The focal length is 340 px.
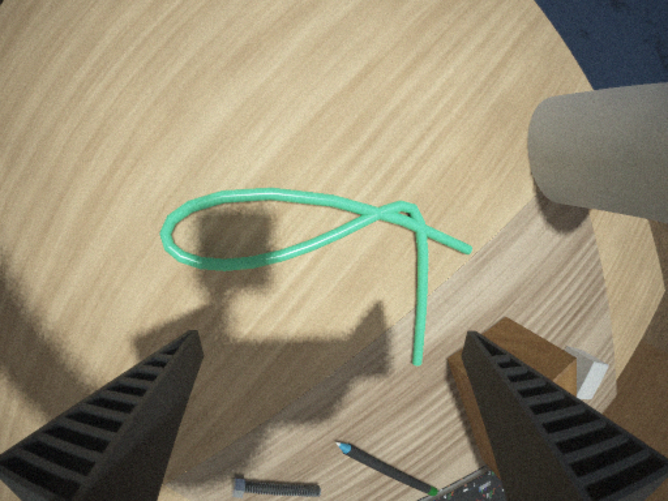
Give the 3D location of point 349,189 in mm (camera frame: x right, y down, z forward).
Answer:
(8, -32, 181)

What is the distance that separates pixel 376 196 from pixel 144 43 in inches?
6.03

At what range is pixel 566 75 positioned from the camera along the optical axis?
20.2cm

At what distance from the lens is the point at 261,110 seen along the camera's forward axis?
0.527 ft

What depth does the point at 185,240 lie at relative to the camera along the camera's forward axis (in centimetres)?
16.5

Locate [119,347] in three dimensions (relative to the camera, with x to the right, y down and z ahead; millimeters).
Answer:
(-125, 57, 167)

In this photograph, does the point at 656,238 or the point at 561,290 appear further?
the point at 656,238

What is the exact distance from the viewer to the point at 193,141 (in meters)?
0.16

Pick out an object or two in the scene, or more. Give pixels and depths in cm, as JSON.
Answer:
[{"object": "cube", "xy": [587, 372], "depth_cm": 22.9}, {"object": "mug", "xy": [604, 150], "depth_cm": 14.3}, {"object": "bolt", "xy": [272, 488], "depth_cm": 20.2}, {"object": "pen", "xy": [385, 469], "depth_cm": 22.4}]

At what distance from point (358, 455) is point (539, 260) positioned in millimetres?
197

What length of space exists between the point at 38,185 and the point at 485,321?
0.979ft

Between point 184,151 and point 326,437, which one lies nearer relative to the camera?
point 184,151

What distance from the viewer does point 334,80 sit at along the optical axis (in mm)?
166

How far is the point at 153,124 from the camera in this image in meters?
0.15

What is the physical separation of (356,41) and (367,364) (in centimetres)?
19.2

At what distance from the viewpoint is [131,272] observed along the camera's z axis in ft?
0.53

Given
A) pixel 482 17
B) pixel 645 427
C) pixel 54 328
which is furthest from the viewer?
pixel 645 427

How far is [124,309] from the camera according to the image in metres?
0.16
